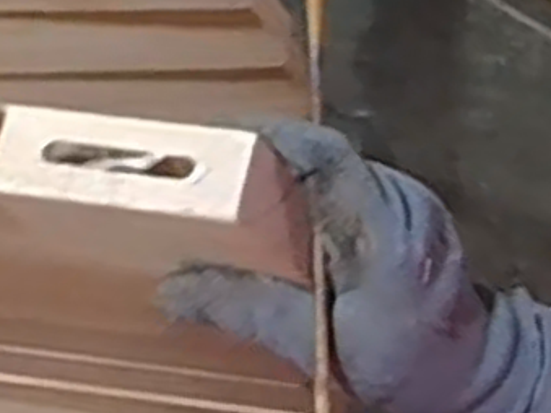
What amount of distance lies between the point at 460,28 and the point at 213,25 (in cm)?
127.5

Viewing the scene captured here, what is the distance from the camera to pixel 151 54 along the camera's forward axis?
639mm

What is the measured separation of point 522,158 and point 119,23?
113.2 centimetres

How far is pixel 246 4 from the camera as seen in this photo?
1.919ft

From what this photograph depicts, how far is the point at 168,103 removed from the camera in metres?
0.67

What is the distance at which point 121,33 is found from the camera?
626 mm

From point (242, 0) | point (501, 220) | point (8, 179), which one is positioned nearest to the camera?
point (8, 179)

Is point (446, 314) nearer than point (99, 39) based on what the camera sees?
Yes

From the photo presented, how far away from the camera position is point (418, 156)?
1.70m

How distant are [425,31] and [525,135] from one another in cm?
25.8

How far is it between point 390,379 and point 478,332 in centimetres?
3.6

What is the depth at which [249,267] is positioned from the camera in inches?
13.99

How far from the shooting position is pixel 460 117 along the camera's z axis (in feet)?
5.61

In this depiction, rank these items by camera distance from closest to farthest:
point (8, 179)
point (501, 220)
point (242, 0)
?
1. point (8, 179)
2. point (242, 0)
3. point (501, 220)

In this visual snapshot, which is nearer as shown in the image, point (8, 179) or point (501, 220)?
point (8, 179)

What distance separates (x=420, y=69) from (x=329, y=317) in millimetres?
1400

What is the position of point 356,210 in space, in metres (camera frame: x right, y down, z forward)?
(0.025, 0.001, 0.340)

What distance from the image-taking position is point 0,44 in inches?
25.30

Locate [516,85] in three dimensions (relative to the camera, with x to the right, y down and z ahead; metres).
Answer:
(0.385, -0.194, 1.747)

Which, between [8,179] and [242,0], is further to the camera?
[242,0]

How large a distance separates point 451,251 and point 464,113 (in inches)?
54.32

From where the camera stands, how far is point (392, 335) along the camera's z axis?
0.35m

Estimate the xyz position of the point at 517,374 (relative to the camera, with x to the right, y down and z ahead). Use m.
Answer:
(0.084, 0.058, 0.381)
